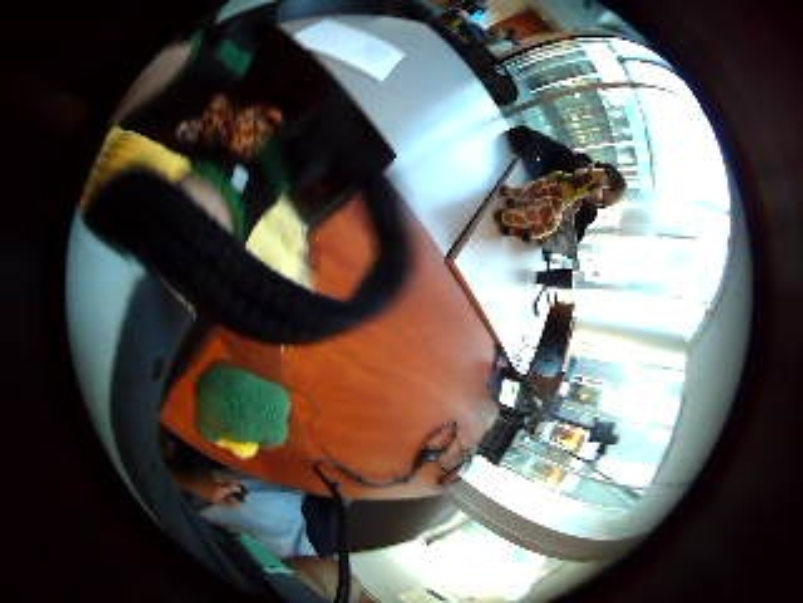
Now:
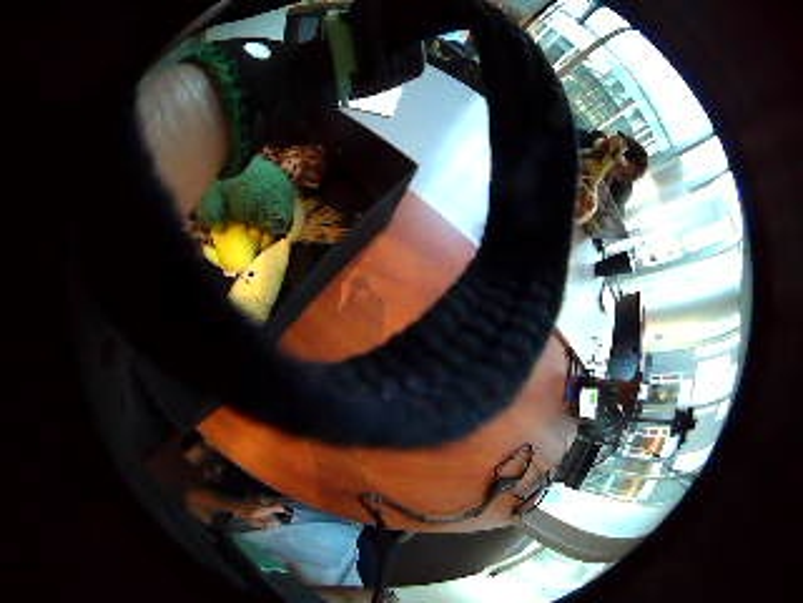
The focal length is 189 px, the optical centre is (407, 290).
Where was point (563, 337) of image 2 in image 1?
[494, 332]
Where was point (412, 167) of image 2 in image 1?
[392, 156]
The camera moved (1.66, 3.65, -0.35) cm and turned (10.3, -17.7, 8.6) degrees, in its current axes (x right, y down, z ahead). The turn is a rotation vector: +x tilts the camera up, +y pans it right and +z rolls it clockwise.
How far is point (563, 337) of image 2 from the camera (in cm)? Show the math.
Same point in image 1: (494, 332)
Lens distortion: too large to triangulate
Depth by eye ≈ 43.3 cm
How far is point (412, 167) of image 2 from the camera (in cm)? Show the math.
Same point in image 1: (392, 156)
Lens distortion: too large to triangulate
Depth by eye ≈ 19.4 cm
